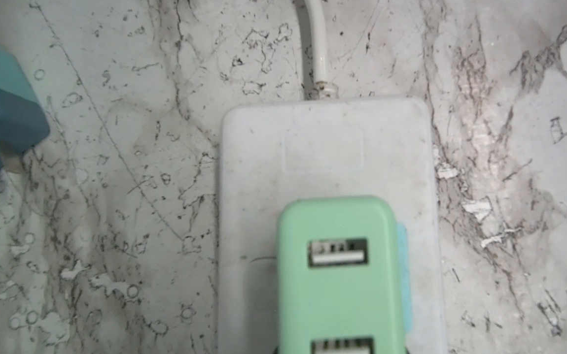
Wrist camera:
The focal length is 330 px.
[INFO] range the point at (471, 305) to the point at (242, 290) (cm): 9.2
[INFO] the point at (380, 72) observed depth (cm): 14.7
[INFO] the point at (1, 342) camera distance (cm): 17.1
[INFO] estimated depth of the point at (242, 290) (cm): 11.8
